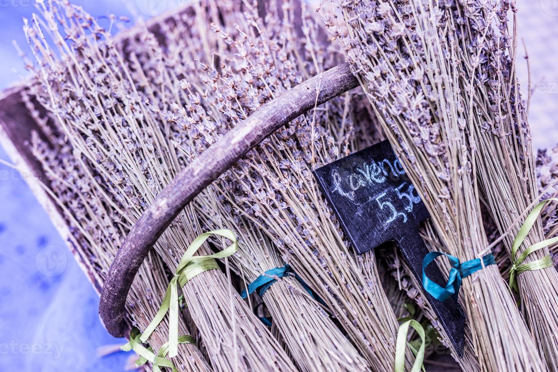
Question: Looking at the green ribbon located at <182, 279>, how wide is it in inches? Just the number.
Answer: 0.5

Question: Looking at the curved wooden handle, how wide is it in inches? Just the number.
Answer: 0.8

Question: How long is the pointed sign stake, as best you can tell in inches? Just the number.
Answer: 7.8

